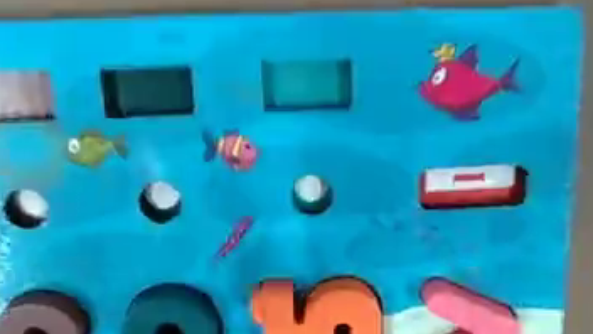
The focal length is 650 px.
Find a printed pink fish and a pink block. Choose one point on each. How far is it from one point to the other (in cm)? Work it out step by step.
Printed pink fish: pixel (454, 86), depth ≈ 19.1 cm
Pink block: pixel (487, 326), depth ≈ 20.8 cm
Difference in the image plane ≈ 7.5 cm
Depth difference = 20.8 - 19.1 = 1.7 cm
Straight-line distance = sqrt(difference in the image plane^2 + depth difference^2) = sqrt(7.5^2 + 1.7^2) = 7.7 cm
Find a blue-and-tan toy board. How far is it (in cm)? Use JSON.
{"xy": [68, 213], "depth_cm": 19.2}
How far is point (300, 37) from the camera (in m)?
0.18
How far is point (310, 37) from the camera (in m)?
0.18
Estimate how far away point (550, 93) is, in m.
0.19
